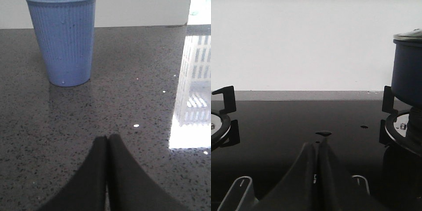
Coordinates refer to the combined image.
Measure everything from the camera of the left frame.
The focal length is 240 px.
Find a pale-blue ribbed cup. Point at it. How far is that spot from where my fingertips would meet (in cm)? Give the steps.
Where the fingertips would meet: pixel (110, 153), depth ≈ 11.7 cm
Pale-blue ribbed cup: pixel (64, 36), depth ≈ 26.1 cm
Ahead = object depth - fingertip depth = 26.1 - 11.7 = 14.4 cm
Right of the fingertips ≈ -4.9 cm
Down from the fingertips ≈ -8.8 cm
Total distance = sqrt(ahead^2 + right^2 + down^2) = sqrt(14.4^2 + (-4.9)^2 + (-8.8)^2) = 17.6 cm
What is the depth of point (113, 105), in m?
0.27
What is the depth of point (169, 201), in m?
0.06
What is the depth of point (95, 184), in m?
0.07
